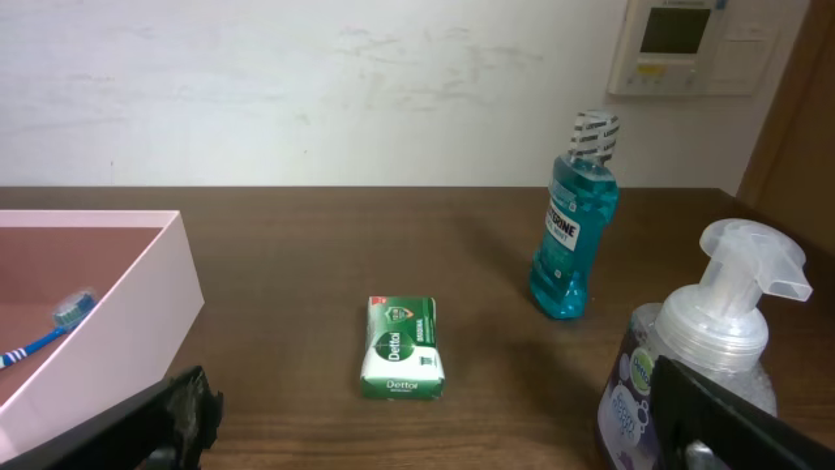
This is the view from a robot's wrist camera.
Q1. Quick one: is the teal mouthwash bottle at <583, 187> leftward of the tool tip? (Y/N)
A1. N.

Q2. What's the remaining forward stroke to the pump bottle at <706, 330>? A rough figure will do.
A2. Approx. 9 cm.

Q3. Would a 10 cm advance of the TCP along its approach vector fall short of the green soap packet? (Y/N)
A3. Y.

Q4. How far does the TCP still need to travel forward to reach the level of the teal mouthwash bottle at <583, 187>? A rough figure will do.
A4. Approx. 24 cm.

Q5. What's the sideways correction so the jaws line up with the pump bottle at <706, 330>? A rough figure will do.
A5. Right: 13 cm.

